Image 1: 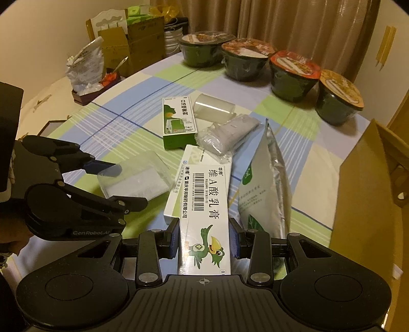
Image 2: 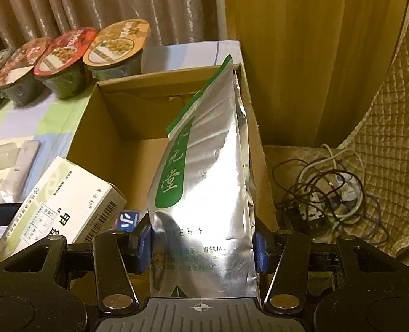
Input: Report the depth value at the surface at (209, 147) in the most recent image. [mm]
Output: Around 127 millimeters
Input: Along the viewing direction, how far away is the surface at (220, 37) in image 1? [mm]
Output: Around 467 millimeters
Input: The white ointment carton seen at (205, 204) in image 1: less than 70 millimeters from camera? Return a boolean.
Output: False
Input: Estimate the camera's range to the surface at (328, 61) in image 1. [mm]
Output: Around 931 millimeters
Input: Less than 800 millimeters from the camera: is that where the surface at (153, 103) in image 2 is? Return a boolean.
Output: True
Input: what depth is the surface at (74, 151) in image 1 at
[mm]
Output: Around 188 millimeters
